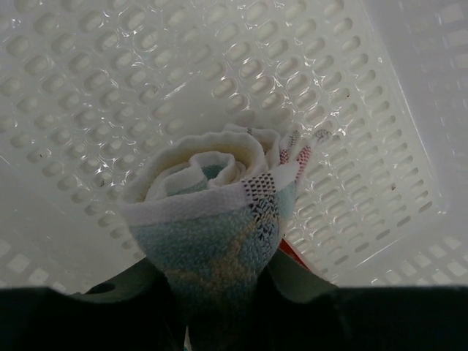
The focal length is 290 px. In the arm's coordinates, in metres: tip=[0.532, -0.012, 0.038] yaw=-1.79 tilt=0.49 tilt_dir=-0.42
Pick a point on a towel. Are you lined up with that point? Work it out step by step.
Towel: at (207, 210)
Spot straight below the gripper: (223, 224)
Gap right in the image ≈ -0.008 m
Gap up in the image ≈ 0.041 m
Image right, in the arm's axes = (cos(yaw), sin(yaw)) = (cos(-1.79), sin(-1.79)) = (-0.217, -0.976)
Image up, in the arm's axes = (-sin(yaw), cos(yaw)) = (0.976, -0.217)
Move = gap right × image right + gap up × image up = -0.008 × (-0.217, -0.976) + 0.041 × (0.976, -0.217) = (0.042, -0.001) m
Target = tip + move = (0.532, -0.012) + (0.042, -0.001) = (0.574, -0.013) m
Distance to move = √(0.042² + (-0.001)²) = 0.042 m
Lined up (within 0.02 m)? 0.042 ≥ 0.02, so no
